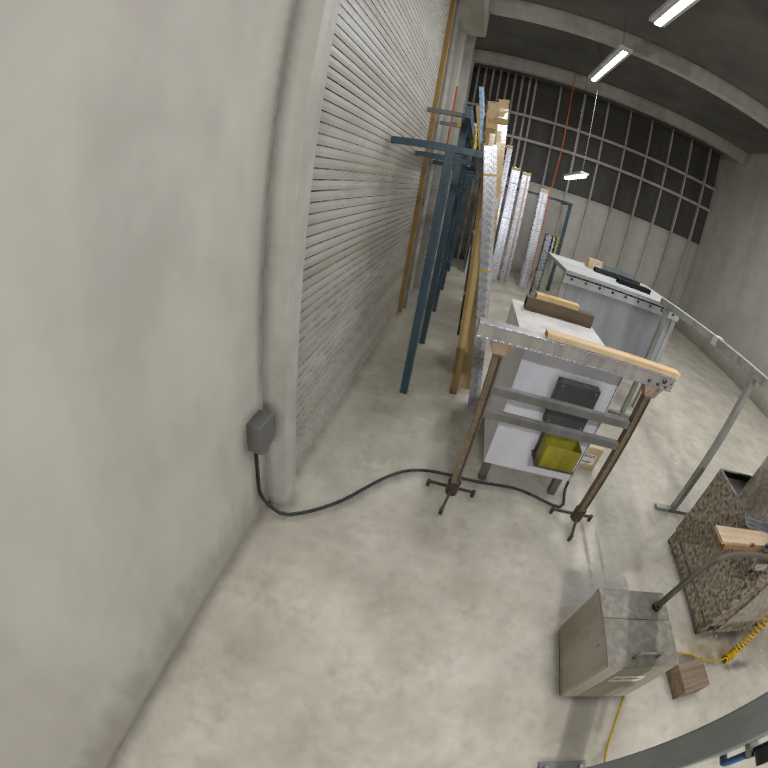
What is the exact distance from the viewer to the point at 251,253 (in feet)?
3.25

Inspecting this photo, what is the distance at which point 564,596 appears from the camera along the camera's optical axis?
1.33 meters

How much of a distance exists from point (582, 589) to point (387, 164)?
2.38m

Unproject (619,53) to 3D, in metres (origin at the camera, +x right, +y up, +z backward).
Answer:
(2.243, 3.148, -2.232)

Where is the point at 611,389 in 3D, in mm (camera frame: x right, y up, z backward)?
(1001, -24, -1504)

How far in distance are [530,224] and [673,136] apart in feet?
11.48

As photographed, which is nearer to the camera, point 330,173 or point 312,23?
point 312,23

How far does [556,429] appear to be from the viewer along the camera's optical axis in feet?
4.77

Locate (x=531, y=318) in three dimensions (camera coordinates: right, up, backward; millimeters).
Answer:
(758, 337, -1875)

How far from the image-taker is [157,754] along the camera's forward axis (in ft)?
2.00

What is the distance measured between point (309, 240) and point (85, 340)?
0.90m

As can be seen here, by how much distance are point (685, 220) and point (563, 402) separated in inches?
278.75

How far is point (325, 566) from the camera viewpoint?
1.36 metres

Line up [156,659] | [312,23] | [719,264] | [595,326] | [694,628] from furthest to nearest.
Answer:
1. [719,264]
2. [595,326]
3. [694,628]
4. [156,659]
5. [312,23]

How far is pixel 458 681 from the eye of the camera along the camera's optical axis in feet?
3.32

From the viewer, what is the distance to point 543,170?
18.732 ft

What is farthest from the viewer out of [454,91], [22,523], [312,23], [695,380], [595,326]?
[695,380]

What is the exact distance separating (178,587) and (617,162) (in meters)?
7.88

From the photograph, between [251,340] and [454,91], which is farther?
[454,91]

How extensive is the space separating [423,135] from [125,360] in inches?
121.06

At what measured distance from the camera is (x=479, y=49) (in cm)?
420.7

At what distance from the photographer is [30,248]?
0.36 meters

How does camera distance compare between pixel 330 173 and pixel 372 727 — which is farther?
pixel 330 173
